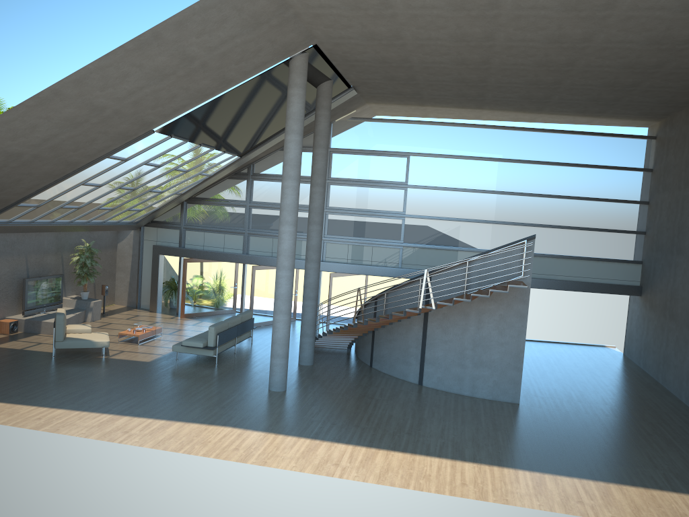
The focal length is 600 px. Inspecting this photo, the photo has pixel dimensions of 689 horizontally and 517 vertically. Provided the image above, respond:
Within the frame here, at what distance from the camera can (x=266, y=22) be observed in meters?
10.1

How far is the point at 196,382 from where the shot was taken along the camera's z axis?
12684 mm

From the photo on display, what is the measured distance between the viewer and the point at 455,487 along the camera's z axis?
8548 millimetres

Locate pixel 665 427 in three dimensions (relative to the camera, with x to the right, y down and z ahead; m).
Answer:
(6.41, 3.37, 11.93)

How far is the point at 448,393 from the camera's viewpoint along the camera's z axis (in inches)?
519

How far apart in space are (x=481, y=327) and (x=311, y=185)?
520cm

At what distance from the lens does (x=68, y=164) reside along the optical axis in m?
12.5

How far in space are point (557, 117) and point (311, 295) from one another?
9.44m

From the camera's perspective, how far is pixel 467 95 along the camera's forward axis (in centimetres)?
1579

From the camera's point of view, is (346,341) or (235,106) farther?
(346,341)

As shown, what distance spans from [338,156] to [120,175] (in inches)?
260

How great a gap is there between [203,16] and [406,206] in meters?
10.1

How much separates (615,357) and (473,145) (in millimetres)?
7838

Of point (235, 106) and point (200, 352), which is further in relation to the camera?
point (200, 352)

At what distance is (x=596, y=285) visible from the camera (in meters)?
17.7

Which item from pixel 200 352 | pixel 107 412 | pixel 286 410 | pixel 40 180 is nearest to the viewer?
pixel 107 412

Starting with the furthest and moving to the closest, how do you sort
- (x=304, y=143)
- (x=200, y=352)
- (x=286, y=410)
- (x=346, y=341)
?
(x=304, y=143) > (x=346, y=341) > (x=200, y=352) > (x=286, y=410)

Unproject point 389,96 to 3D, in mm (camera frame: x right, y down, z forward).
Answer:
(1245, -4503, 16605)

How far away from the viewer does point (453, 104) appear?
1709 cm

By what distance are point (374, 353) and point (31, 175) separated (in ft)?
28.4

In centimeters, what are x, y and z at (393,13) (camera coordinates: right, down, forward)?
(80, -404, 982)

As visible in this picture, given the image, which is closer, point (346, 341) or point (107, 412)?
point (107, 412)

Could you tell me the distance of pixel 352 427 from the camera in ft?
35.0
